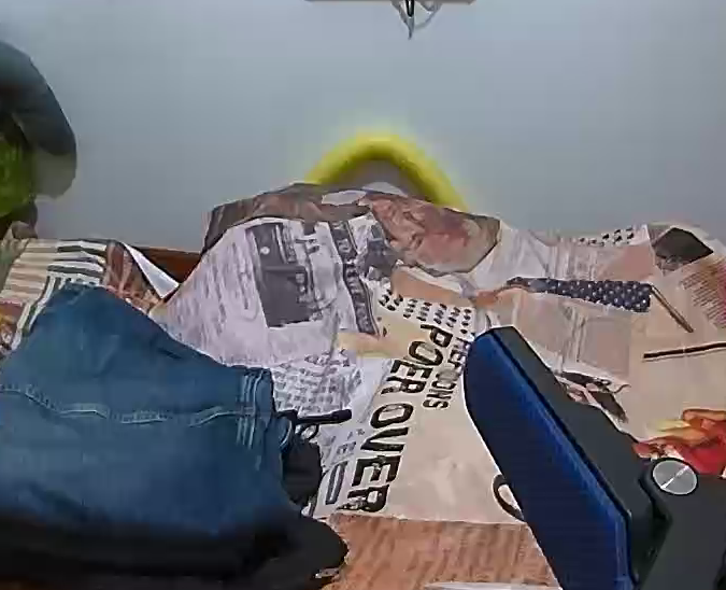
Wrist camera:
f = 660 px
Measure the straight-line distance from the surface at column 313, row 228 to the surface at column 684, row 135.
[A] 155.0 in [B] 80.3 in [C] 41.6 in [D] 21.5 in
[C] 41.6 in
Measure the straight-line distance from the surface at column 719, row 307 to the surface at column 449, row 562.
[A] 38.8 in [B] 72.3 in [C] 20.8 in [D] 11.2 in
[C] 20.8 in
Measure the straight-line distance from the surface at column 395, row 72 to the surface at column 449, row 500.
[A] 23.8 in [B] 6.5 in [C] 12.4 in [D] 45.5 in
[D] 45.5 in
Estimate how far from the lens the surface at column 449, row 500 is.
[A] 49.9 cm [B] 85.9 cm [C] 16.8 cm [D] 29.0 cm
[A] 49.9 cm
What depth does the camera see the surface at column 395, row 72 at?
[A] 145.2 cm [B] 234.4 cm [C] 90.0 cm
[A] 145.2 cm
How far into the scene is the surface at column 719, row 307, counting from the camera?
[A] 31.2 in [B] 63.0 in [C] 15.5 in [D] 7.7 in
[A] 31.2 in
